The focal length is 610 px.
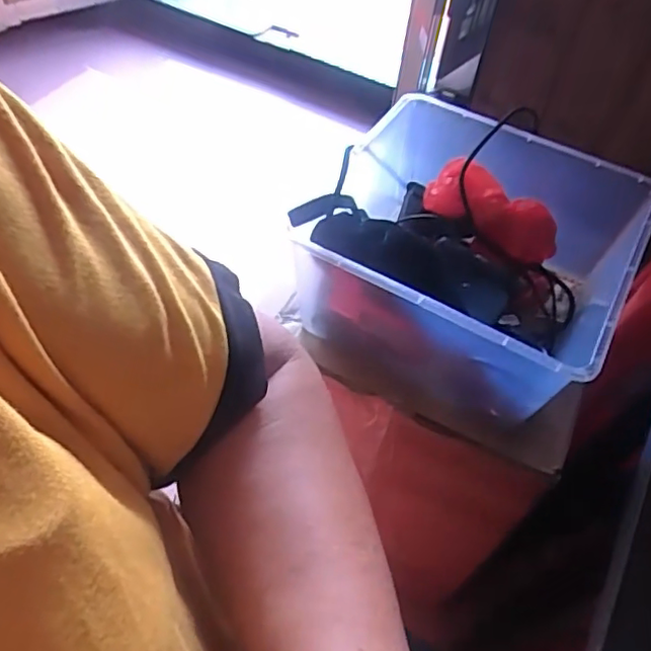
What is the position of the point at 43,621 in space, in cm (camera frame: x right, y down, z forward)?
(-6.9, 7.2, 14.6)

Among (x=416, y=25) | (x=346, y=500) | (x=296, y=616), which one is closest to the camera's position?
(x=296, y=616)

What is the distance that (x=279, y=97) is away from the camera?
202.4 centimetres

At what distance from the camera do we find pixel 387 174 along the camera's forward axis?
2.584ft

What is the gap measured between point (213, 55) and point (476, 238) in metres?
1.572

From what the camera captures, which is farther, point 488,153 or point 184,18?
point 184,18

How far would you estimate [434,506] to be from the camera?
71.9 cm

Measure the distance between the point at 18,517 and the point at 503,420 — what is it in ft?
1.708

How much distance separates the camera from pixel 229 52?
198.4 centimetres

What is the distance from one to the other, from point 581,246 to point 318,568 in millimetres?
622

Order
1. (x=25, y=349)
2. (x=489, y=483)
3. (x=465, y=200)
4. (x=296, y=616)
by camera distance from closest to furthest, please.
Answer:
(x=25, y=349) → (x=296, y=616) → (x=489, y=483) → (x=465, y=200)

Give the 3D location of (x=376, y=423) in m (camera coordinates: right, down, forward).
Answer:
(0.054, 0.104, 0.648)

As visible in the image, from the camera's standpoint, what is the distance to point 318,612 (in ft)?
0.730

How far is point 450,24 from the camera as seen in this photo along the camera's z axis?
5.456 feet

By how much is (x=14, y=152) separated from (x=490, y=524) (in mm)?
656

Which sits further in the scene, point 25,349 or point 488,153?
point 488,153

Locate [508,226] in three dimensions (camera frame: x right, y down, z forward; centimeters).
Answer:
(20.7, -11.1, 70.0)

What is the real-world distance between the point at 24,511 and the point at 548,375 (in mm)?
443

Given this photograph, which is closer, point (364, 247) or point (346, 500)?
point (346, 500)

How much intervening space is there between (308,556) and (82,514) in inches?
4.07

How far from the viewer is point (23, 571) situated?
143mm

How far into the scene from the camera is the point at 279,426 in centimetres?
27.3

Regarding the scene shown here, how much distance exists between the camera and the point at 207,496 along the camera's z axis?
0.279 m
